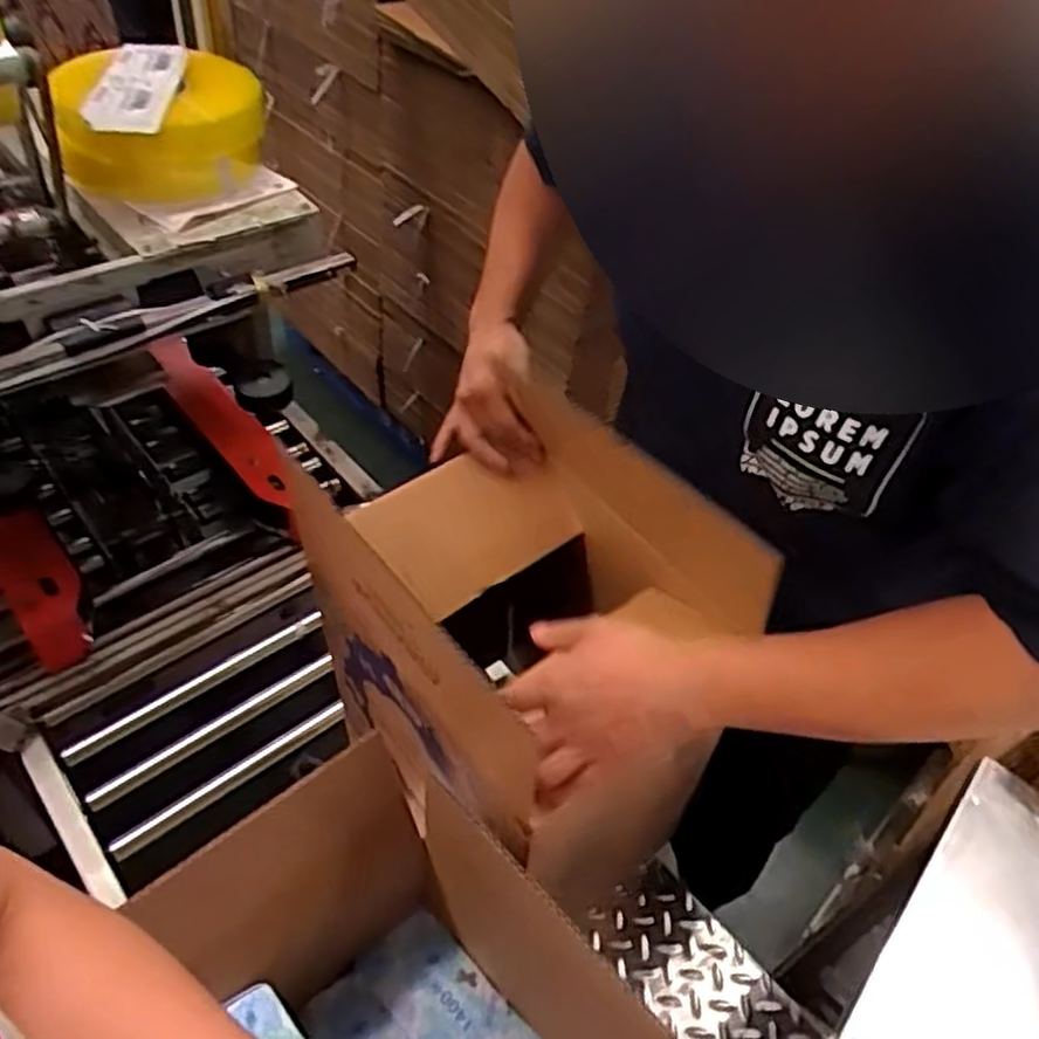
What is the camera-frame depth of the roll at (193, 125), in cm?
111.6
